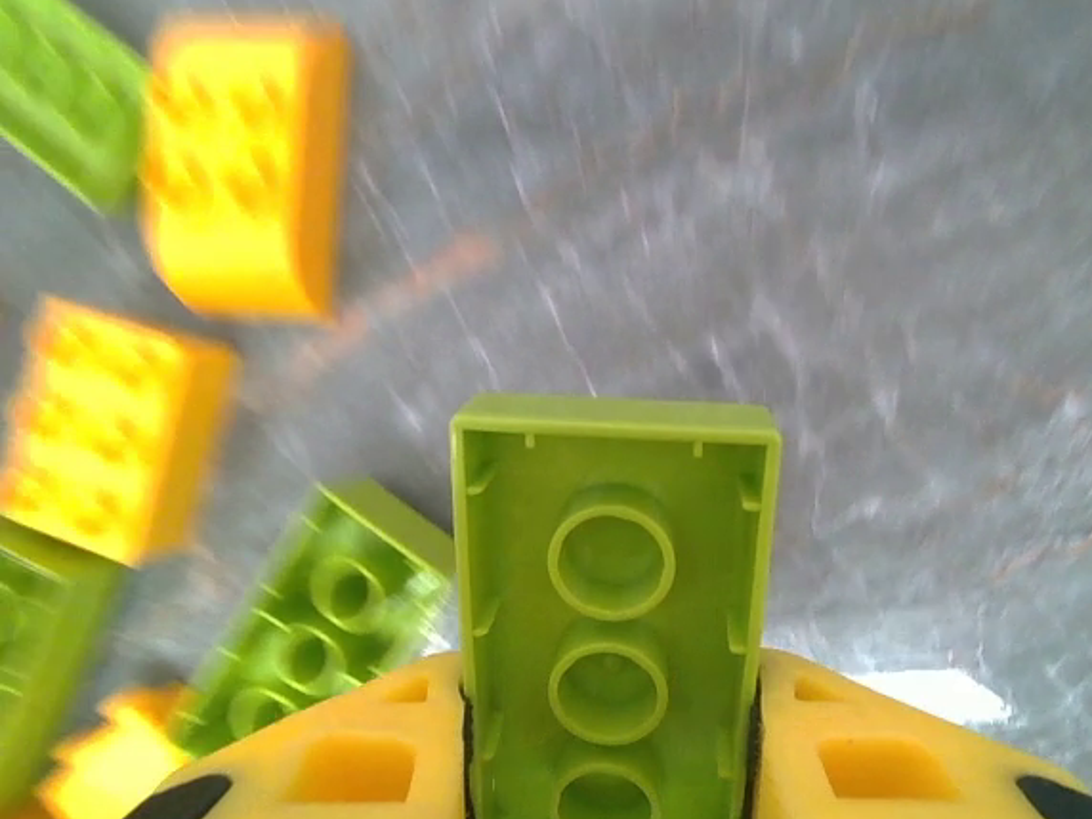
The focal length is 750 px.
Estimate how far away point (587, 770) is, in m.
0.081
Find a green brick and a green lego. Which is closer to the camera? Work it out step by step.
Green brick: at (69, 77), depth ~ 16.4 cm
Green lego: at (613, 520), depth ~ 7.8 cm
Depths: 7.8 < 16.4
Answer: green lego
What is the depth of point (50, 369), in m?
0.156
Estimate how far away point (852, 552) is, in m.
0.152
